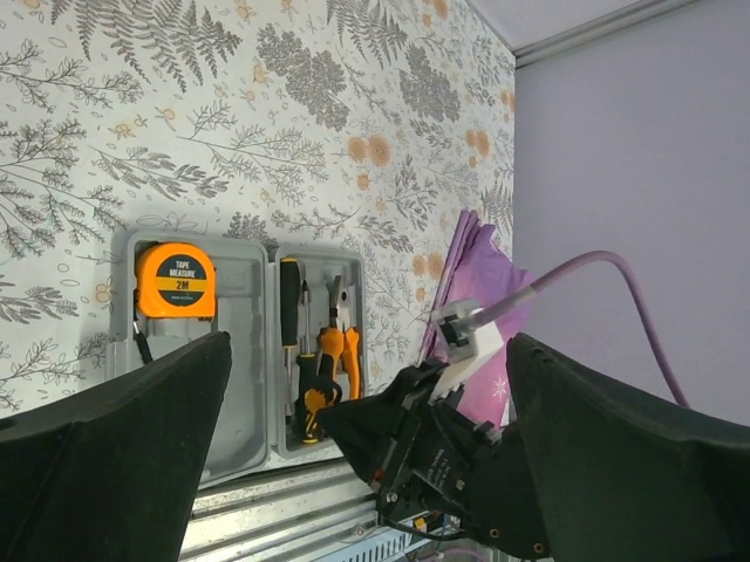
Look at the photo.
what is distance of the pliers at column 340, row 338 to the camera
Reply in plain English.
Depth: 469 millimetres.
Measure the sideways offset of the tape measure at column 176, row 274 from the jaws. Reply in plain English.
It comes to 149 millimetres to the left.
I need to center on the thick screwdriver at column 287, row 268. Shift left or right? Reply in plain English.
That's left.
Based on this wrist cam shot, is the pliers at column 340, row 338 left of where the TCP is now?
Yes
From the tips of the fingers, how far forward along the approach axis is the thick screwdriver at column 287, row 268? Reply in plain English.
Looks like 204 millimetres.
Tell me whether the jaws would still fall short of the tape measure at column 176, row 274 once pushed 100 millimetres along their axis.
Yes
